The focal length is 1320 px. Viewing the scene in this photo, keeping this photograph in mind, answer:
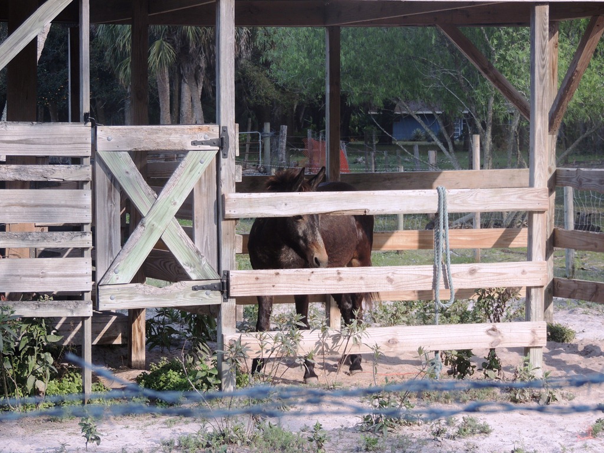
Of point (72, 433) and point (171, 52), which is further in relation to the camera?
point (171, 52)

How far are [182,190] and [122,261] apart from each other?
2.08 ft

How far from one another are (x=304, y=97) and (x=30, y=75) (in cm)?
4084

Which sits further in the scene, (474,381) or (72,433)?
(474,381)

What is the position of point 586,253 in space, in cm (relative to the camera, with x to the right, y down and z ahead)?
(536, 51, 2491)

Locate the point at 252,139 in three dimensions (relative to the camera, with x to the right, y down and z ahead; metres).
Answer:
(-1.92, -3.39, 51.59)

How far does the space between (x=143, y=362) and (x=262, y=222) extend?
175 cm

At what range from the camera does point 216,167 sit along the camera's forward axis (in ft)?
31.2

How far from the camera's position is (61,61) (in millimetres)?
46062

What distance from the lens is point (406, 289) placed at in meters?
10.1

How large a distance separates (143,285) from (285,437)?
5.76ft

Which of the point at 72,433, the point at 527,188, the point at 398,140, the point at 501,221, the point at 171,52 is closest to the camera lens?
the point at 72,433

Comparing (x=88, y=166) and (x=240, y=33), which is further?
(x=240, y=33)

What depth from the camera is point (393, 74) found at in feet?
102

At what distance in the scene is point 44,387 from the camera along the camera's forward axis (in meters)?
9.49

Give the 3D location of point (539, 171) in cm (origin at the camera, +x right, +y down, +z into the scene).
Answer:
(193, -44, 1076)

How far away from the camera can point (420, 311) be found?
11.9 m

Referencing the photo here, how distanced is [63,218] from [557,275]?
41.0 feet

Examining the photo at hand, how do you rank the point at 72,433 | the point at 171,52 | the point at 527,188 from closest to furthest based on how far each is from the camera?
the point at 72,433
the point at 527,188
the point at 171,52

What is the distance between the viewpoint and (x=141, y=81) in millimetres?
12023

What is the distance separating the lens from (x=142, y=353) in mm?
12023

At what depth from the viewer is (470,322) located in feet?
37.1

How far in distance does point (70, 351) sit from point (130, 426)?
2.45 meters
